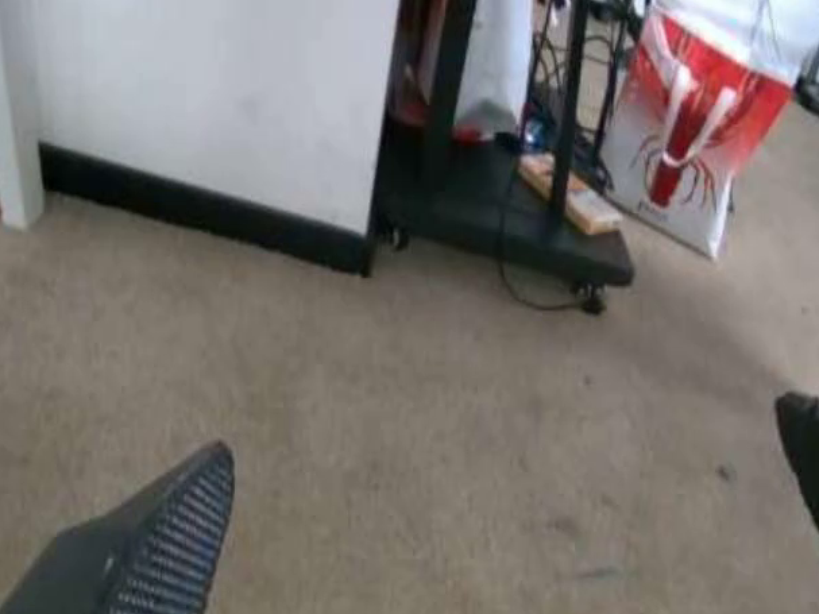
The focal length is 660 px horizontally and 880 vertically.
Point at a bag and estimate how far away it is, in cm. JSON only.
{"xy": [699, 107], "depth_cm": 122.0}
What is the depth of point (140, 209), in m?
0.881
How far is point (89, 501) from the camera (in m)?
0.587
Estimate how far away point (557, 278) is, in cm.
108.9
